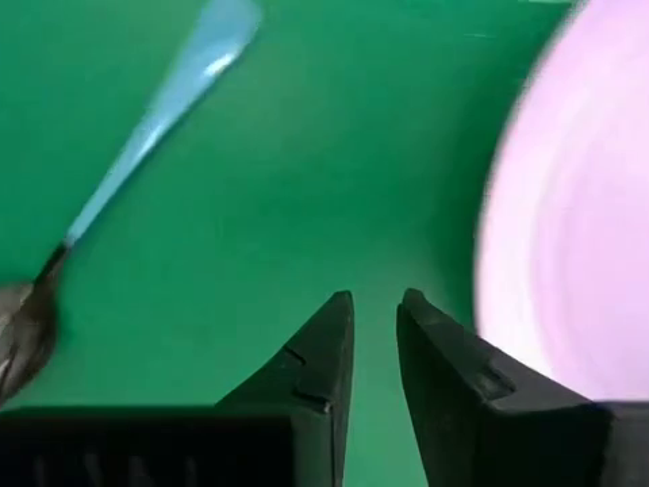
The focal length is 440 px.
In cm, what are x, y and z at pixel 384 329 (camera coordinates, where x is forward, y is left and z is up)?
(18.1, -2.5, -3.5)

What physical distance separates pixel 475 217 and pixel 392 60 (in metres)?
0.07

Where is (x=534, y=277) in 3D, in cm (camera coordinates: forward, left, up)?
(16.6, -8.1, -1.3)

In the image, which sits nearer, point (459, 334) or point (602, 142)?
point (459, 334)

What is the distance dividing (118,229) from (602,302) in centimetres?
19.9

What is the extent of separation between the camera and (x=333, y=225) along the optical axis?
176 millimetres

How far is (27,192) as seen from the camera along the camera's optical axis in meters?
0.19

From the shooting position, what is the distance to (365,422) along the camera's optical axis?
19.0 cm

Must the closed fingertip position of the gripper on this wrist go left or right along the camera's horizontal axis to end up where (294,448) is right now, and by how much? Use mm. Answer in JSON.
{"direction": "left", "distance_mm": 17}

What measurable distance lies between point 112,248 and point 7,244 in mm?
48

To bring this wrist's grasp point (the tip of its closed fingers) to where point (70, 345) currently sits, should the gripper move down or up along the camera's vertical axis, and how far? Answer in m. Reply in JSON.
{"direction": "down", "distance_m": 0.028}

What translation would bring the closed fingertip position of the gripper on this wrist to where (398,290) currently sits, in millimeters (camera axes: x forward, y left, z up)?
(69, -15, -1)

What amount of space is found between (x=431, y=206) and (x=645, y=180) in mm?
80

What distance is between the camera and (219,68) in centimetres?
16.9

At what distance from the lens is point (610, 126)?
15.5 centimetres

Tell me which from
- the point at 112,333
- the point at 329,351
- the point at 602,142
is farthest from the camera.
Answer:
the point at 112,333

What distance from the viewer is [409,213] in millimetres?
171

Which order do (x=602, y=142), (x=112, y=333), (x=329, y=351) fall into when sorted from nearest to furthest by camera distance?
(x=329, y=351) → (x=602, y=142) → (x=112, y=333)

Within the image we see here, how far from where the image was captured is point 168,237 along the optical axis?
0.18m

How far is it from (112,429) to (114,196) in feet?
0.55

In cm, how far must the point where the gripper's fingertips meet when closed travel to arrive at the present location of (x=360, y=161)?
7.9

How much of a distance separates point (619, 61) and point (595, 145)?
29 millimetres

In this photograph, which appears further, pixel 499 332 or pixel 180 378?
pixel 180 378

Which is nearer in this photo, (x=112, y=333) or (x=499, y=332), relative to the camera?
(x=499, y=332)

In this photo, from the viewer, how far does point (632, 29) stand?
0.475 feet

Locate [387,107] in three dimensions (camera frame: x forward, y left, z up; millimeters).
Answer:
(166, -24, 52)

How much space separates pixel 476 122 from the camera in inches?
6.42
